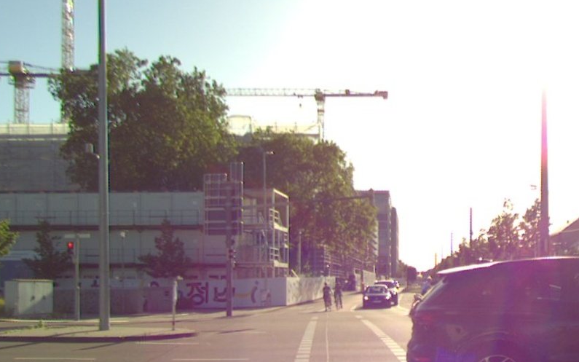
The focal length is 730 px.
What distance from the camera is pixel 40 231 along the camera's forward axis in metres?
56.0

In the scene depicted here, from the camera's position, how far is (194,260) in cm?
5694

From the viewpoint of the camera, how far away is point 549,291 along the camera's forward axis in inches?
326

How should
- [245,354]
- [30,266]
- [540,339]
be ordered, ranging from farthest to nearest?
[30,266] → [245,354] → [540,339]

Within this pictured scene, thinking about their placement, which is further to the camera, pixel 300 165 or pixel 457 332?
pixel 300 165

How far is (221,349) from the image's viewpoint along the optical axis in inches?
598

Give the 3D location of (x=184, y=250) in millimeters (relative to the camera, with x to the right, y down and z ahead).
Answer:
(-7812, 5252, 57160)

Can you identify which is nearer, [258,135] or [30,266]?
[30,266]

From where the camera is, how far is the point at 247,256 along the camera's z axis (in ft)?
193

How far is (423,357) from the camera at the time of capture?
7.38m

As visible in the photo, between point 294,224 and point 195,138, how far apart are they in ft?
49.7

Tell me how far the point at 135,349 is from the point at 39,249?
4247cm

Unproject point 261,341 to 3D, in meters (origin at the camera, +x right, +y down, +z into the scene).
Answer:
(-0.62, 3.59, 16.69)

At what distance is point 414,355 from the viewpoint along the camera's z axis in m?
7.37

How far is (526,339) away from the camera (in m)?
7.05

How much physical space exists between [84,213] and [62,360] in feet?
153

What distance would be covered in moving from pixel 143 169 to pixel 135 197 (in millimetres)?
14311

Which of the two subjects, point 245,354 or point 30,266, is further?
point 30,266

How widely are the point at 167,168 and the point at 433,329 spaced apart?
66.8m

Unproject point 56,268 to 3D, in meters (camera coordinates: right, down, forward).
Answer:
(-16.25, 6.22, 54.61)

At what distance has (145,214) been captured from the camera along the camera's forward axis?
191 ft

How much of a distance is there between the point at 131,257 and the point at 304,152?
27936 millimetres

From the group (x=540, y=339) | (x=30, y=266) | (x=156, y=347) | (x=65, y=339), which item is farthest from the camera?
(x=30, y=266)
